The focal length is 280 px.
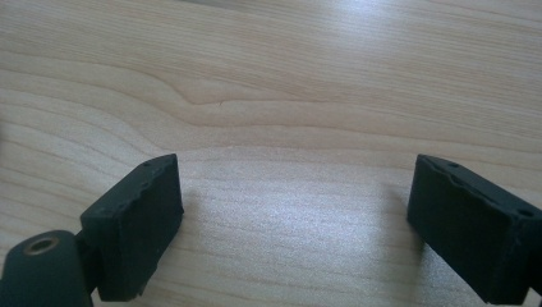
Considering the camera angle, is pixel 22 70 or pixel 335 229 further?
pixel 22 70

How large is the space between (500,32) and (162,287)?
20.0cm

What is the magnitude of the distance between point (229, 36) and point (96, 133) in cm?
8.0

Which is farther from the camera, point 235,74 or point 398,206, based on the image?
point 235,74

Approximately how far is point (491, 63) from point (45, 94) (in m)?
0.218

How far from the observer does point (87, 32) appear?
0.489 ft

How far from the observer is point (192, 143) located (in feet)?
0.391

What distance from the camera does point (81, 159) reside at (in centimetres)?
11.6

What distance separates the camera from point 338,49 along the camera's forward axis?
14.2 cm

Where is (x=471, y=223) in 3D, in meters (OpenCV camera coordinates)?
(0.048, 0.017, 0.066)

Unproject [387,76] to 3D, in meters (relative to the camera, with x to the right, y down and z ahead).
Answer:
(0.057, -0.037, 0.135)

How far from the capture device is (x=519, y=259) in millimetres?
59

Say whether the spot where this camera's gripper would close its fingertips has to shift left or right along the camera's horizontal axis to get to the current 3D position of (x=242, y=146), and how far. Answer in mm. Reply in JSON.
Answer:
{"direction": "left", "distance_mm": 21}

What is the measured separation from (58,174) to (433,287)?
0.489ft

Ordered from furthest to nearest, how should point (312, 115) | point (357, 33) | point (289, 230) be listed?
point (357, 33), point (312, 115), point (289, 230)

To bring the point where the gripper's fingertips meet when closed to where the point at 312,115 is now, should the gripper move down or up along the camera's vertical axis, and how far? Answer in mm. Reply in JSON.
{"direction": "up", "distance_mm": 23}

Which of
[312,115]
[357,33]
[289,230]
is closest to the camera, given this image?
[289,230]

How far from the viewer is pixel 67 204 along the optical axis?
10.7 cm

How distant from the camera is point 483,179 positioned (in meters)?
0.071

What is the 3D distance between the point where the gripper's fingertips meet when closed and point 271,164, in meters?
0.009

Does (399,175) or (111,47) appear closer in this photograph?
(399,175)

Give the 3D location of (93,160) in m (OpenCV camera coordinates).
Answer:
(-0.074, 0.003, 0.115)

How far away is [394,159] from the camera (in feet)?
0.379

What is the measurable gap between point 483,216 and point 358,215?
0.153 feet

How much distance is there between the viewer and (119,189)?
68mm

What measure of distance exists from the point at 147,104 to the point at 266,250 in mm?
84

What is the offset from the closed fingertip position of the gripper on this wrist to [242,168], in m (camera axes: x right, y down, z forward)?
(-0.020, 0.000, 0.002)
